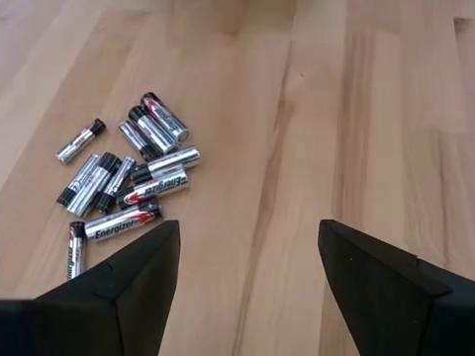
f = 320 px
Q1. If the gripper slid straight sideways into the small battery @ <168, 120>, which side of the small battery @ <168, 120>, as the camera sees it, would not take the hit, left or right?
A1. Left

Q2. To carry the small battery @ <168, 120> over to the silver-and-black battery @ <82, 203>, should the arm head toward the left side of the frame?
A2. Yes

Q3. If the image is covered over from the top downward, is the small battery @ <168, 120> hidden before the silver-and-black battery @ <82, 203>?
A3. Yes

